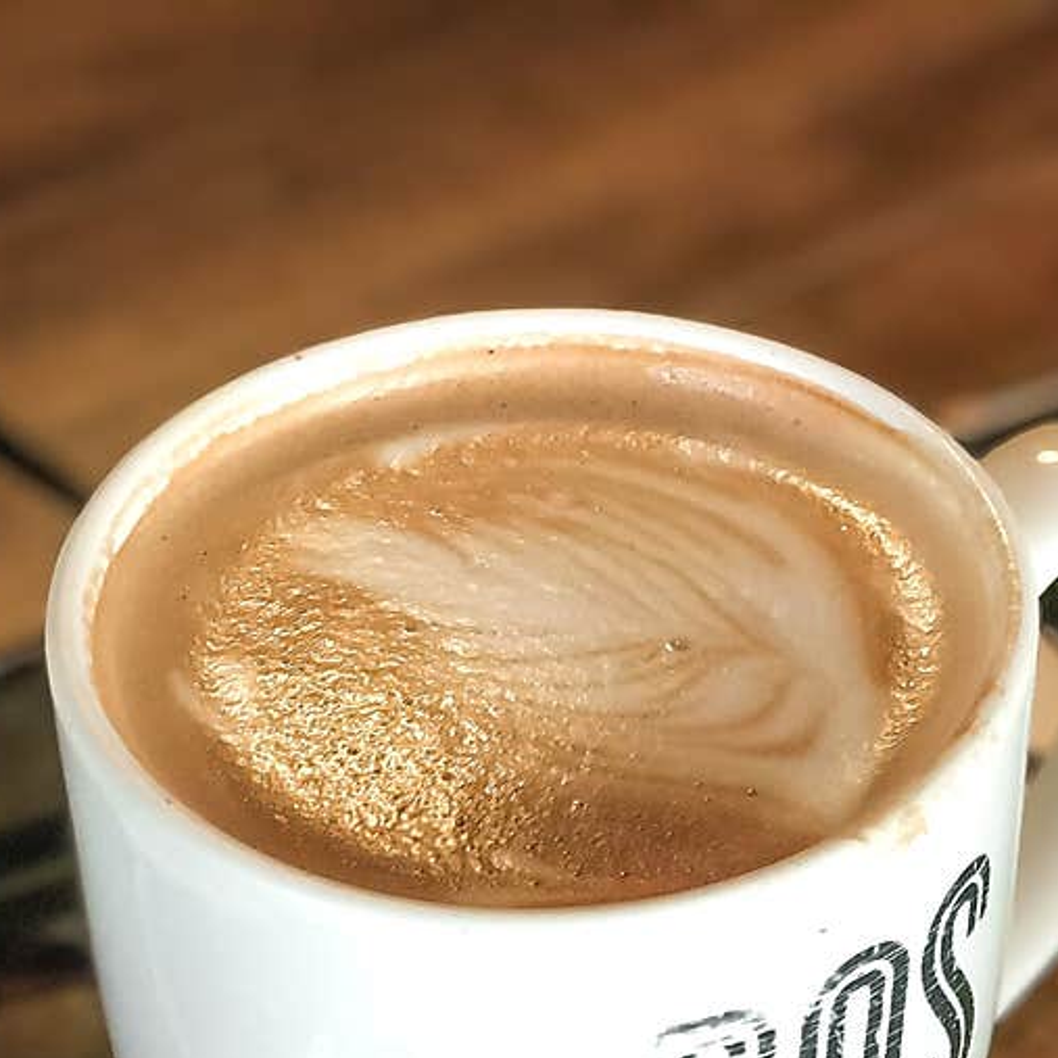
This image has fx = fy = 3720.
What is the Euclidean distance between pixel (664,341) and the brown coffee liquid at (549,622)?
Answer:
~4.0cm
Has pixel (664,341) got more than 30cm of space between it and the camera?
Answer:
yes
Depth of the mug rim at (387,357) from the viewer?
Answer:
~38.8cm
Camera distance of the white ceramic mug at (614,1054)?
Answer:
~33.7cm
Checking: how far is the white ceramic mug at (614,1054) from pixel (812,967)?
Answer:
~2.0cm
